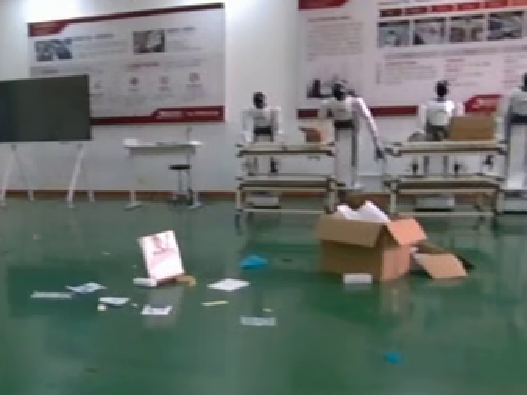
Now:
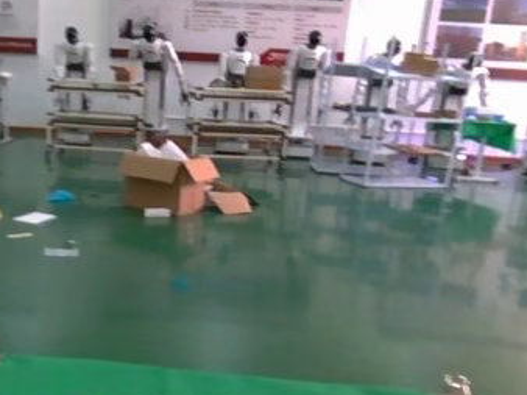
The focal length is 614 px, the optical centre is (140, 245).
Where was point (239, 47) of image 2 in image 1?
[439, 97]
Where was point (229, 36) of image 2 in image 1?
[428, 87]
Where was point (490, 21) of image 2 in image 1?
out of view
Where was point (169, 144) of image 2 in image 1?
[367, 205]
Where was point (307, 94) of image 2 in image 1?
[525, 141]
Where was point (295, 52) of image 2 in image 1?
[507, 96]
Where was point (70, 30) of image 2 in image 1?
[258, 95]
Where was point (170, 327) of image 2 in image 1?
out of view
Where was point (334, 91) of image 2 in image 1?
out of view
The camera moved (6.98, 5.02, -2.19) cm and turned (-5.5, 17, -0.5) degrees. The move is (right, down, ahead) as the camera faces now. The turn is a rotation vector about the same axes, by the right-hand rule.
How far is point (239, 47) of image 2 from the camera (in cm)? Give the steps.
Same point in image 1: (439, 97)
Lens distortion: small
Without the rotation = (439, 97) rotated by (5.5, -17, 0.5) degrees = (243, 51)
Disparity in x = 243 − 239 = 4 px, too small to triangulate
Estimated depth ≈ 703.3 cm
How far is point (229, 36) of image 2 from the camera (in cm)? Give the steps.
Same point in image 1: (428, 87)
Lens distortion: small
Without the rotation = (428, 87) rotated by (5.5, -17, 0.5) degrees = (234, 41)
Disparity in x = 234 − 229 = 5 px, too small to triangulate
Estimated depth ≈ 707.2 cm
